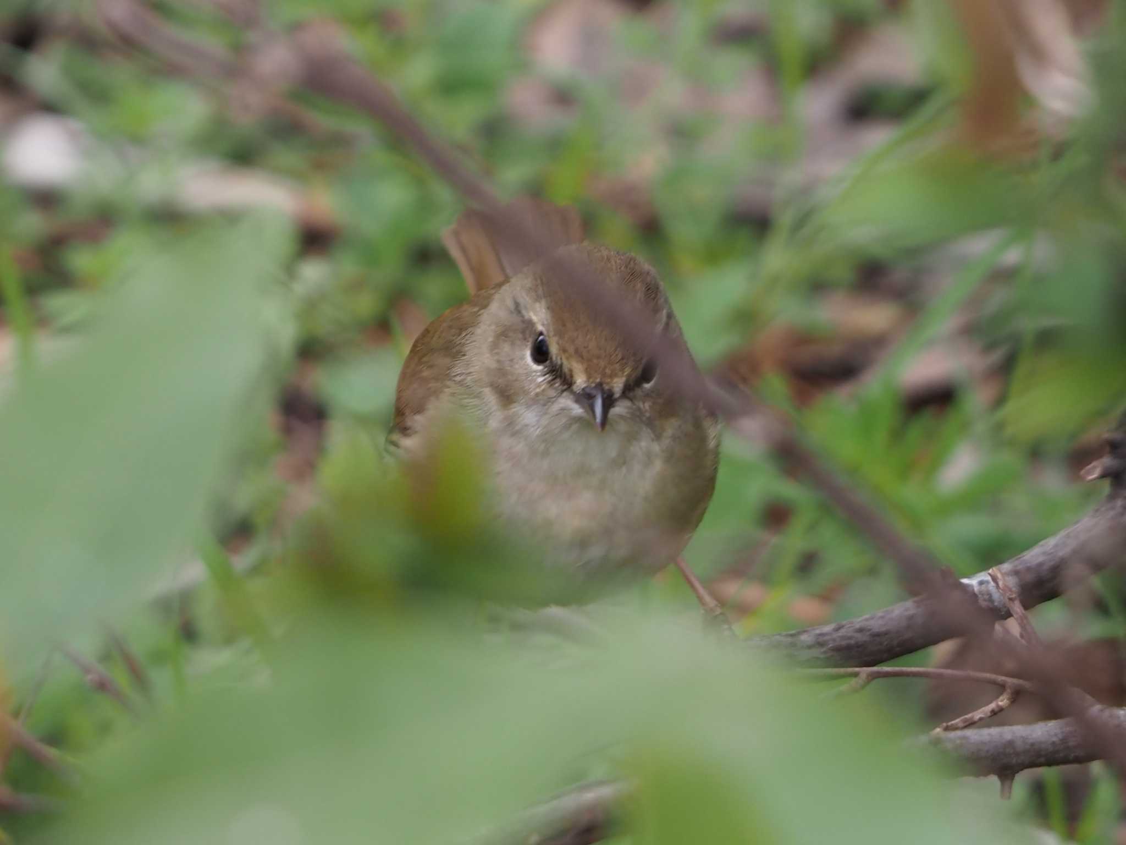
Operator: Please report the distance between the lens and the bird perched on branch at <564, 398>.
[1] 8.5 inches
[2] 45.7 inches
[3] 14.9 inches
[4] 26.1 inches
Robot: 3
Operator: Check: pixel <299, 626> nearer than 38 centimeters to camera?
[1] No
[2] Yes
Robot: 2
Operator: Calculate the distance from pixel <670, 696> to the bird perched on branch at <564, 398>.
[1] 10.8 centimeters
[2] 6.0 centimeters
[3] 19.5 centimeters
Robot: 3
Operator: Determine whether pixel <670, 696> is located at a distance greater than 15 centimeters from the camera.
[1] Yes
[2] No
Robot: 1
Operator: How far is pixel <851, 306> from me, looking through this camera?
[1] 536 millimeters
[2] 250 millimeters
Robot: 1
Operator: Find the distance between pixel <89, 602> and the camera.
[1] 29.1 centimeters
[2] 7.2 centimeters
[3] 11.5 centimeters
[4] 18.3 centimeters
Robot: 4
